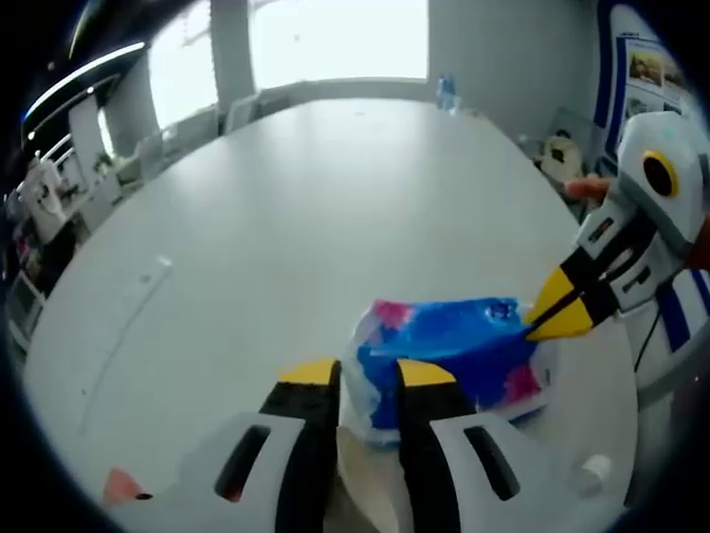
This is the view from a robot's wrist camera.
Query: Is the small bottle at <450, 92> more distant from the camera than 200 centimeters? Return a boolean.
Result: False
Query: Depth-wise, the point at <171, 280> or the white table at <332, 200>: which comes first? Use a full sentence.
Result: Comparing how far the point at <171, 280> and the white table at <332, 200> are from the camera, the nearer is the point at <171, 280>.
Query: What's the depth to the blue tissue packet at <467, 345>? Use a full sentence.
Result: In camera coordinates, the blue tissue packet at <467, 345> has a depth of 11.9 centimeters.
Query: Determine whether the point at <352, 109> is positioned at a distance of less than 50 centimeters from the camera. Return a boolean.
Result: False
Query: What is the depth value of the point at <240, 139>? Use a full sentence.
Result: The camera is separated from the point at <240, 139> by 70.1 centimeters.
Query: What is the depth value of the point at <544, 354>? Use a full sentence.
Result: Measured from the camera, the point at <544, 354> is 14.2 centimeters away.
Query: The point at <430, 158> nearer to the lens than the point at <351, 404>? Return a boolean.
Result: False
